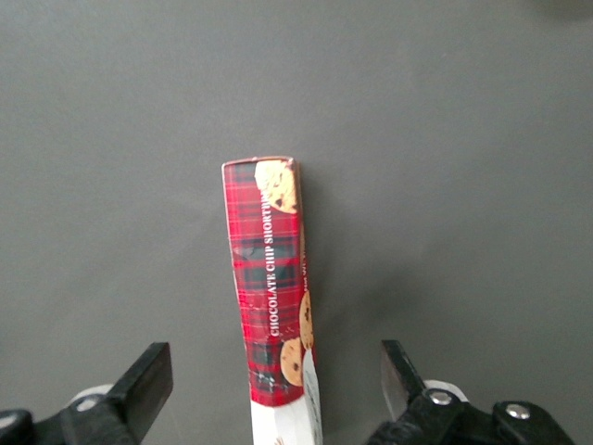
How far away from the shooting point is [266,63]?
285 millimetres

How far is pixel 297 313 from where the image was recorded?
225mm

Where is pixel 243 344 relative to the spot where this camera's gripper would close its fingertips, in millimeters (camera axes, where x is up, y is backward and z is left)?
(-51, -153, 37)

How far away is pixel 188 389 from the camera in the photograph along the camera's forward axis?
323 millimetres

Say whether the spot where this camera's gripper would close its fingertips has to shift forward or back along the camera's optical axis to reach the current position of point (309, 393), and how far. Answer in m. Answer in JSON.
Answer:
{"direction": "forward", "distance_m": 0.081}

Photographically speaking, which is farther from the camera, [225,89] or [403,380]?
[225,89]

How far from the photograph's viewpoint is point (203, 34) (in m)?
0.282

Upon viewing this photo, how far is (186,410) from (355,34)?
1.158 feet

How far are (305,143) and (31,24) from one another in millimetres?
234

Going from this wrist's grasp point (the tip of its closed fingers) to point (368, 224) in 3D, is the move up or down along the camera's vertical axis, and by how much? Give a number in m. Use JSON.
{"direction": "up", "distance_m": 0.055}

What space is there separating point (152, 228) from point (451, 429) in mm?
273

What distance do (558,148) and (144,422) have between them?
0.339m

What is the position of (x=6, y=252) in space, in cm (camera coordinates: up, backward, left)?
(-2.2, -30.8, 25.3)

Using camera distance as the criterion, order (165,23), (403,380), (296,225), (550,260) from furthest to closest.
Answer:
(550,260) → (165,23) → (296,225) → (403,380)

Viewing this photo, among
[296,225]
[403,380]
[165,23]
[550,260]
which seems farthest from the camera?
[550,260]

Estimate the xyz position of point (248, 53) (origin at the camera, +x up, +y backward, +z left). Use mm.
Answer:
(138, -284, 40)

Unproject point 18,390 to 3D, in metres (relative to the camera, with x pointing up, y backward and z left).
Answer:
(-0.148, -0.325, 0.254)

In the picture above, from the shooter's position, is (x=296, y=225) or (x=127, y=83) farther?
(x=127, y=83)

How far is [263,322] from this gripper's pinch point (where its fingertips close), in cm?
5.7

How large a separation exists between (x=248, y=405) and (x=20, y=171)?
281 mm

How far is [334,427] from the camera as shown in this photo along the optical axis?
0.326m

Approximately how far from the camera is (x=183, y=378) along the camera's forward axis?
0.322 meters

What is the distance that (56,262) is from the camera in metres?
0.309

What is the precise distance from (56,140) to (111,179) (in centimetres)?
5.4

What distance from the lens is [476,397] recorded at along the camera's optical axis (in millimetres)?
320

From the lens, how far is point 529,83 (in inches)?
11.17
